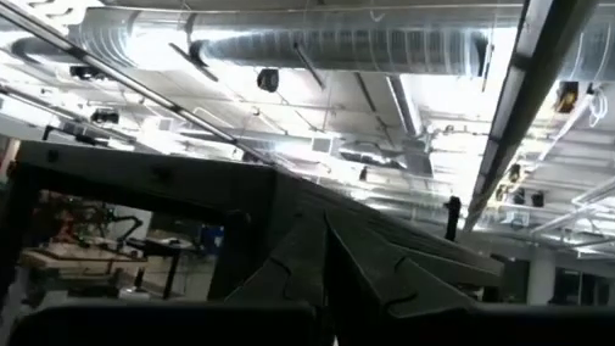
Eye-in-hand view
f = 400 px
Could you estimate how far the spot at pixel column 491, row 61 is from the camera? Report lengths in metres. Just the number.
2.14
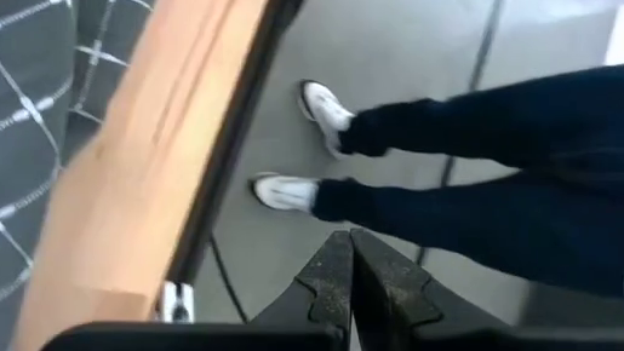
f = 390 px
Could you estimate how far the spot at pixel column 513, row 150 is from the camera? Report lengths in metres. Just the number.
0.77
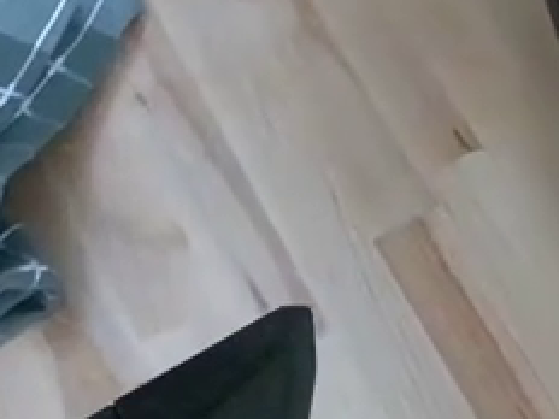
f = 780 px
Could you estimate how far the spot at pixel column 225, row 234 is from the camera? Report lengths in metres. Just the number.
0.45
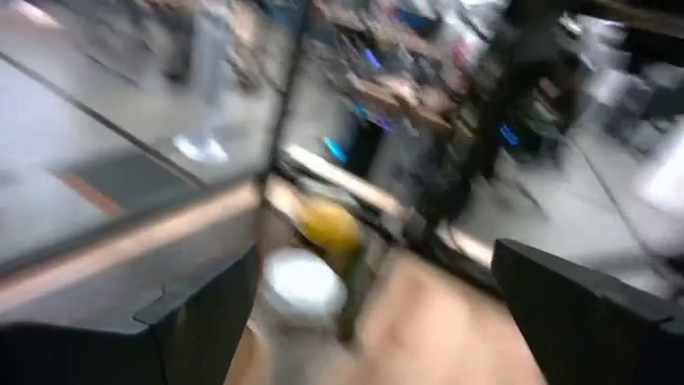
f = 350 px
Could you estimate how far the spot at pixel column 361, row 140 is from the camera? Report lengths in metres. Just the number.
2.36
